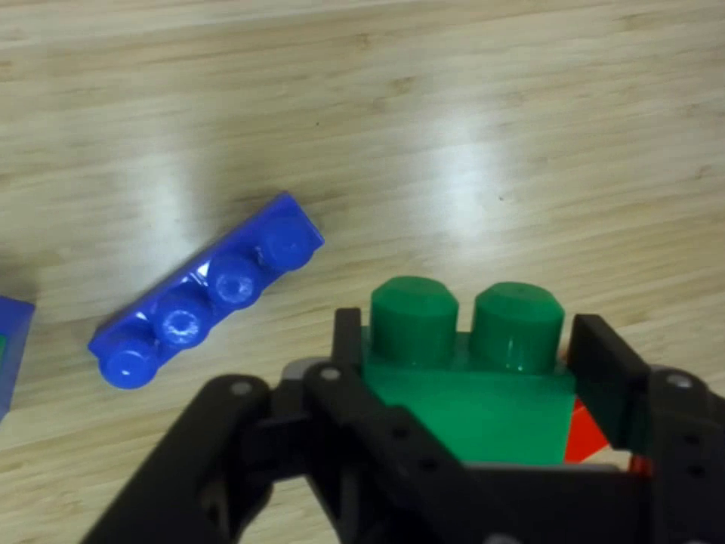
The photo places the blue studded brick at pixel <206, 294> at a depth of 27.8 cm.
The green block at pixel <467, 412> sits 16.5 cm from the camera.
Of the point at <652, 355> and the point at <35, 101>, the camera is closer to the point at <35, 101>.
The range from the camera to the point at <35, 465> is 31.4 cm.
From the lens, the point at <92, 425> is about 31.5 cm away.
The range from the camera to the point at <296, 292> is 32.2 cm.
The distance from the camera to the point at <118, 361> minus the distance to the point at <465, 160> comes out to -5.7 cm.
